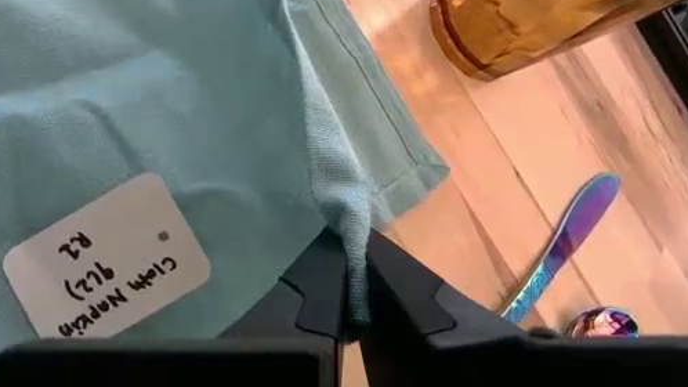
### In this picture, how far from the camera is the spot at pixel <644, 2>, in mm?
approximately 183 millimeters

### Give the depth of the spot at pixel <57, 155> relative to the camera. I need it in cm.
approximately 12.6 centimeters

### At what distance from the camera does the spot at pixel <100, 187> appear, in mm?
approximately 131 millimeters

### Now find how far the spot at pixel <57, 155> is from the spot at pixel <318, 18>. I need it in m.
approximately 0.116 meters

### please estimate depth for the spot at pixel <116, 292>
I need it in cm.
approximately 12.7 centimeters

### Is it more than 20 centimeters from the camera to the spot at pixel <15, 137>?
no

